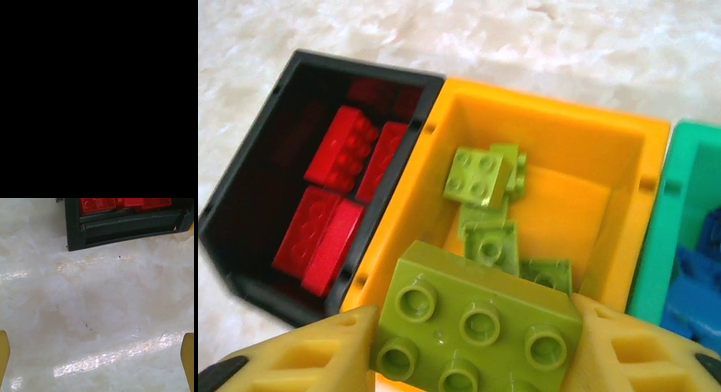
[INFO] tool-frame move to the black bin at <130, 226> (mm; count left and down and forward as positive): [-31, -18, 116]
